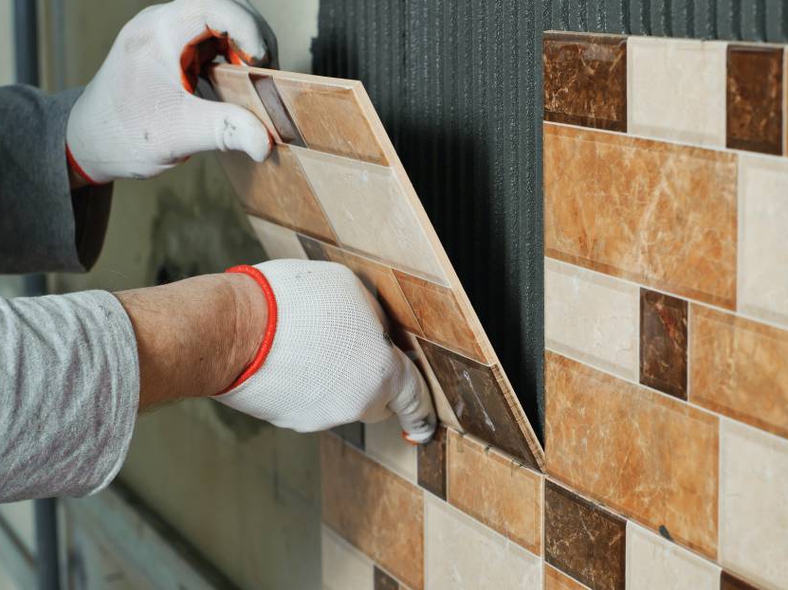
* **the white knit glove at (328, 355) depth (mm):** 1021
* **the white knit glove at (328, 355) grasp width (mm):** 99
